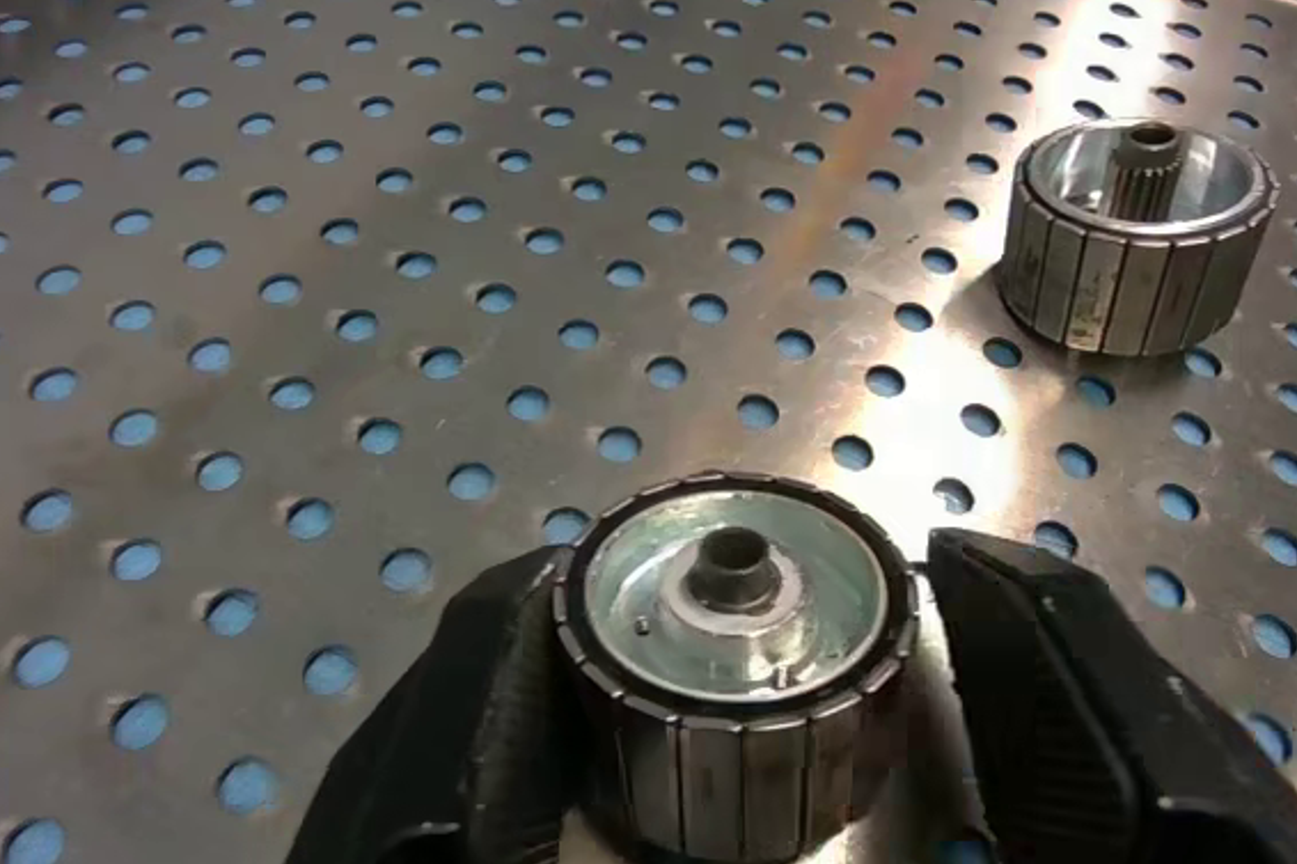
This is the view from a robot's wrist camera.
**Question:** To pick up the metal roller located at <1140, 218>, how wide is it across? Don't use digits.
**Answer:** Four centimetres

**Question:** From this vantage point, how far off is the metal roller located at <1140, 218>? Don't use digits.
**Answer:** Fourteen centimetres

